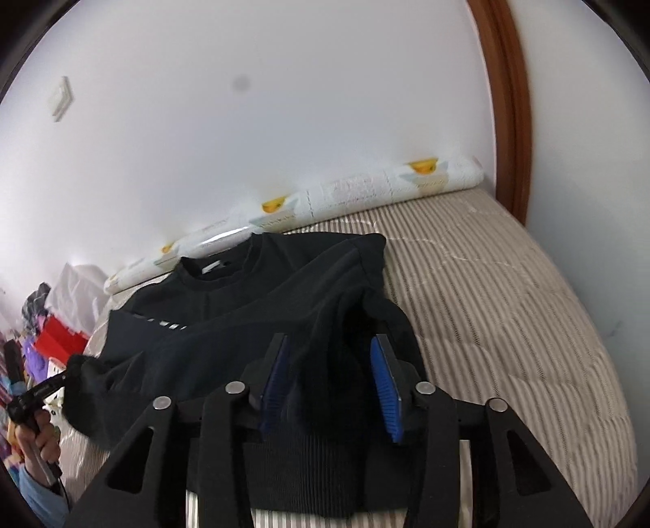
The spot at pixel (129, 292) or the striped bed cover located at (507, 305), which one's closer? striped bed cover located at (507, 305)
What's the z-distance of the spot at pixel (512, 352) from the camera? [mm] Digits only. 173
How much farther off is the spot at pixel (361, 112) than the spot at pixel (426, 442)? [mm] Digits only. 272
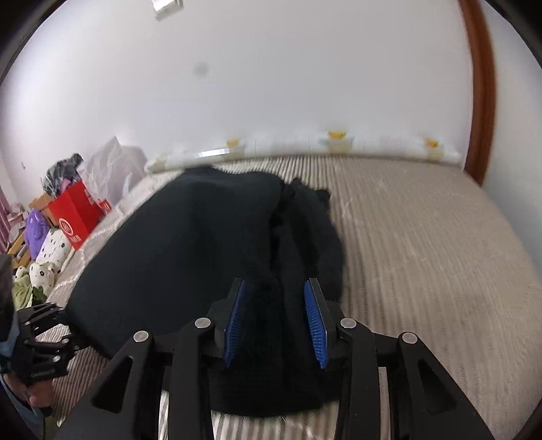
The quilt located at (423, 257) or the spot at pixel (273, 120), which one's closer? quilt located at (423, 257)
What's the z-distance of the spot at pixel (448, 204) from the camera? [mm] Digits only. 271
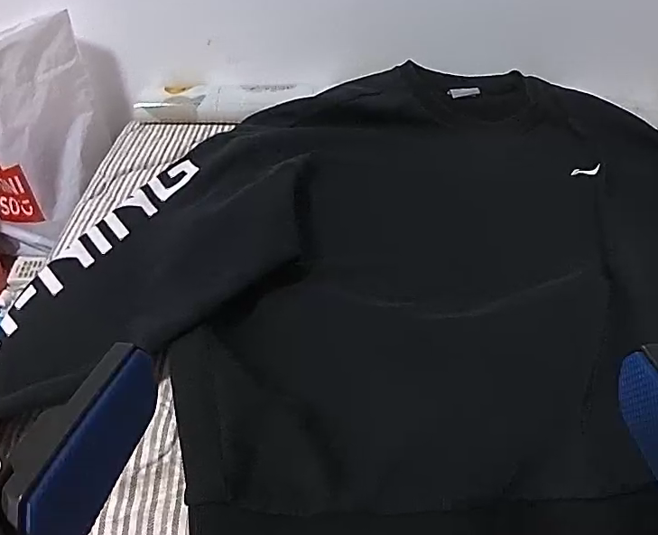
The spot at pixel (90, 79) or the black sweatshirt located at (444, 313), which one's closer? black sweatshirt located at (444, 313)
What's the z-distance of the spot at pixel (237, 65) from the camera? [mm] Digits only. 687
